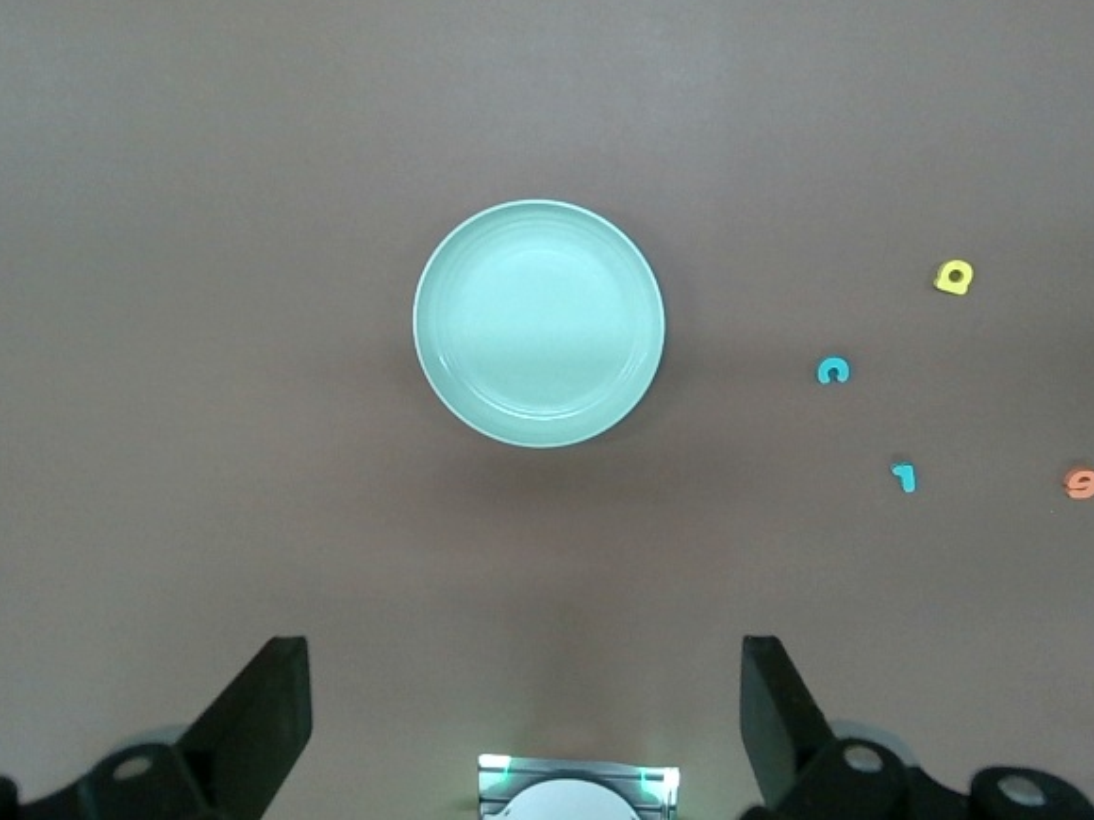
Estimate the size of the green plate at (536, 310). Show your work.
True span ≈ 19.6 cm
Edge pixels: (414, 323), (663, 323)
Span in pixels = 663 − 414 = 249 px
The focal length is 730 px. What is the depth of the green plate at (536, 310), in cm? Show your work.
Distance = focal length × true span ÷ span in pixels = 730 × 19.6 ÷ 249 = 57.5 cm
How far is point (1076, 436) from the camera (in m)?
0.599
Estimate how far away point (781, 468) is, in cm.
61.9
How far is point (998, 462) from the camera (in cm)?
60.8
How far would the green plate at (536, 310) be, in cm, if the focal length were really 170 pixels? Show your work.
Distance = focal length × true span ÷ span in pixels = 170 × 19.6 ÷ 249 = 13.4 cm
